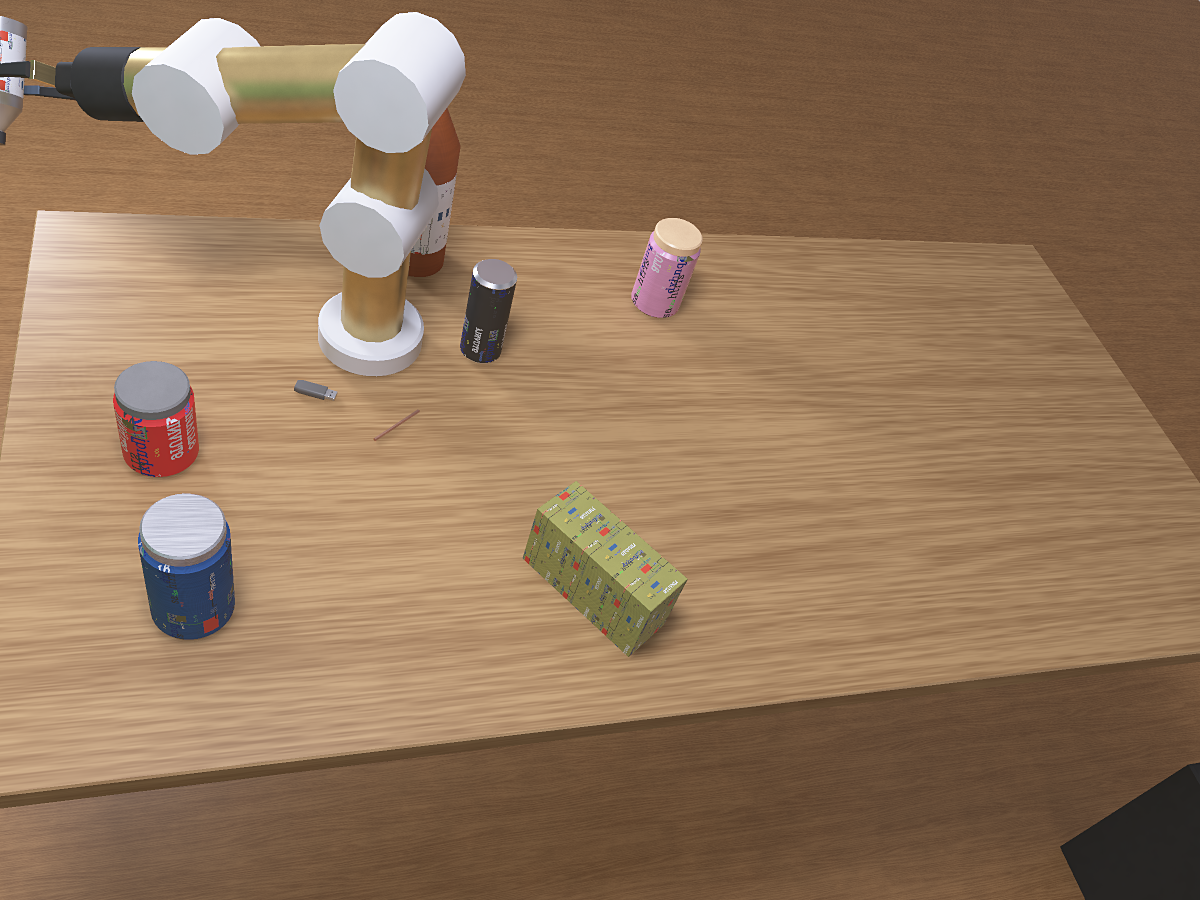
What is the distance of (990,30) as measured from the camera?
446.0 cm

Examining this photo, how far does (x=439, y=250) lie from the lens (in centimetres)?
139.4

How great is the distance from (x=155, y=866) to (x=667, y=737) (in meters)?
0.915

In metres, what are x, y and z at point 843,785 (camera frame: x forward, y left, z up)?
(2.045, -0.473, -0.652)

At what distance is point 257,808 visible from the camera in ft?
5.815

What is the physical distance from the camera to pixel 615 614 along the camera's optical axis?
108.6cm

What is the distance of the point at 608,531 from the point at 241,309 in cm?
56.2

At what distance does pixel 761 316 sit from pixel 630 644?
0.614 metres

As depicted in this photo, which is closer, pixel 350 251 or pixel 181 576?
pixel 181 576

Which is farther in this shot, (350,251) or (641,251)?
(641,251)

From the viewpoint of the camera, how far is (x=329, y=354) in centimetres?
126.8

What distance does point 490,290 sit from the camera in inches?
48.68

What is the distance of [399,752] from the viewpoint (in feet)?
3.280

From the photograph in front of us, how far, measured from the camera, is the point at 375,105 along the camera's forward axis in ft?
3.306

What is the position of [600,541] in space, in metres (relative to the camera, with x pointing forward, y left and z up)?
(1.080, -0.001, -0.094)

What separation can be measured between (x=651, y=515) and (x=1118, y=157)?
11.619 feet

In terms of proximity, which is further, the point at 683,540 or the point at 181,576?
the point at 683,540
